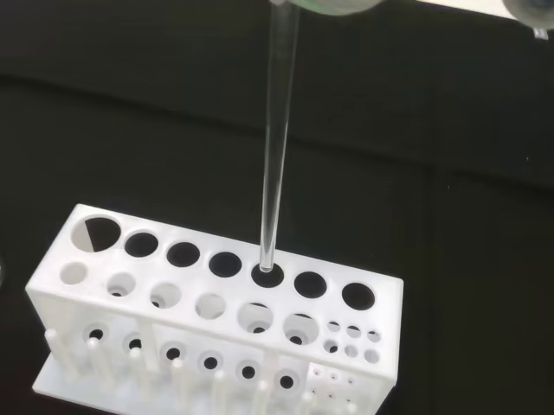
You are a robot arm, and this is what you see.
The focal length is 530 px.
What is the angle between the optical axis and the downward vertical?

40 deg.

